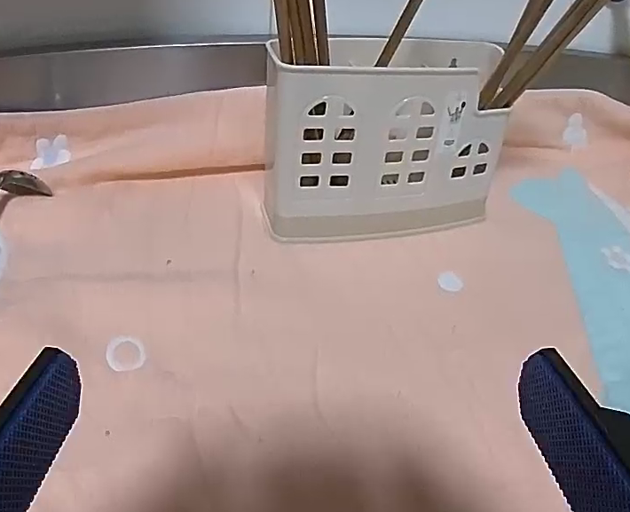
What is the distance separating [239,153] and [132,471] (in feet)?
0.998

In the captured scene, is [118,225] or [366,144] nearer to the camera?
[366,144]

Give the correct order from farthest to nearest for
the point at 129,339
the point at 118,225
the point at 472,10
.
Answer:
1. the point at 472,10
2. the point at 118,225
3. the point at 129,339

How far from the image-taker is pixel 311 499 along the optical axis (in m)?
0.259

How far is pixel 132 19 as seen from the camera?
1.456ft

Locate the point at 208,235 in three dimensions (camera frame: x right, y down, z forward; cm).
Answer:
(-8.2, -1.5, 41.8)

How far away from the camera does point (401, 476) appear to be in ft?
0.891

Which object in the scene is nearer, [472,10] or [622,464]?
[622,464]

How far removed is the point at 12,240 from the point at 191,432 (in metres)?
0.221

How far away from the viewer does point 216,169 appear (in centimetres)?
48.3

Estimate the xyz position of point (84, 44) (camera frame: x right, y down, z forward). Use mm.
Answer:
(-212, -190, 443)

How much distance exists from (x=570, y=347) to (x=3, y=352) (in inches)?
14.66

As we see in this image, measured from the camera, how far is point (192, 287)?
370mm

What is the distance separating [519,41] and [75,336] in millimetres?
349

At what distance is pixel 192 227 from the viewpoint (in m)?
0.422

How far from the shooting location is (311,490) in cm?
26.2

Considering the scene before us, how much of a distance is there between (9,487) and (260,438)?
217 millimetres

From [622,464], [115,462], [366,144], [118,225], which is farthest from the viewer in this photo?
[118,225]

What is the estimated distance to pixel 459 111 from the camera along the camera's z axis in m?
0.382

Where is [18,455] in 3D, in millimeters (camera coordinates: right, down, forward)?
(-51, 36, 81)

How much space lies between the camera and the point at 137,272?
1.229ft

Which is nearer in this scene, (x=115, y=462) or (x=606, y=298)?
(x=115, y=462)

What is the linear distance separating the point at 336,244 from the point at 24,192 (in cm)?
26.6
